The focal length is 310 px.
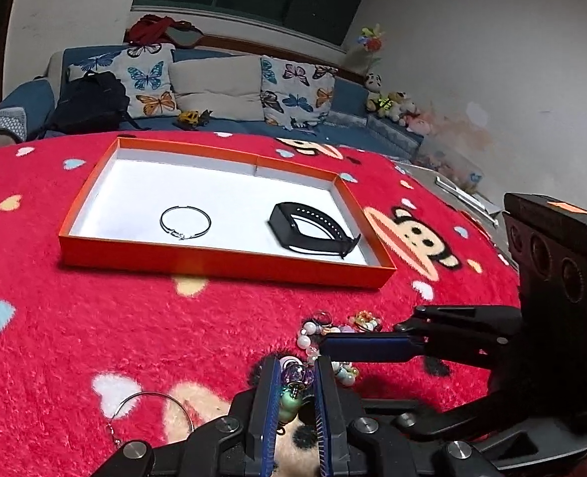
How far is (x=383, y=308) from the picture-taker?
0.29 metres

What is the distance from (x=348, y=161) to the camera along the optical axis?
0.59 meters

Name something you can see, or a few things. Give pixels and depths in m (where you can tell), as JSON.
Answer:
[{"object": "black wristband", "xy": [313, 234]}, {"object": "silver hoop", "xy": [186, 222]}, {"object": "orange tray", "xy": [223, 262], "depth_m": 0.235}, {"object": "red monkey-print blanket", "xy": [99, 317], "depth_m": 0.179}, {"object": "blue sofa", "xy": [349, 97], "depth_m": 2.275}, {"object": "black backpack", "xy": [91, 100], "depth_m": 1.067}]

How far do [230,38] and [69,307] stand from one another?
7.721 ft

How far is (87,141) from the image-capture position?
371mm

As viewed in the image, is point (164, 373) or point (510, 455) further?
point (164, 373)

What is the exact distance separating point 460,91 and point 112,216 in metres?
2.41

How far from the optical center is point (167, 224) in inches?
10.74

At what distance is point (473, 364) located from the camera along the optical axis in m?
0.15

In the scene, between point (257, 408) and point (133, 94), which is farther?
point (133, 94)

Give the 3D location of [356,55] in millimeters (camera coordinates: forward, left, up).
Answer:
(2632, -599, 1856)

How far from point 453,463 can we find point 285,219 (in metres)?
0.26

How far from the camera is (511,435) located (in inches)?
3.00

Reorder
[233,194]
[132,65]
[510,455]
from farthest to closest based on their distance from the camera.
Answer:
[132,65] > [233,194] > [510,455]

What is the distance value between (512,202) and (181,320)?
224mm

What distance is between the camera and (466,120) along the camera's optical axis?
187.2 centimetres

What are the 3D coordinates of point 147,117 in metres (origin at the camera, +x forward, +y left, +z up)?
(1.372, 0.742, 0.647)

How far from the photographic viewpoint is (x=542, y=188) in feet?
4.84
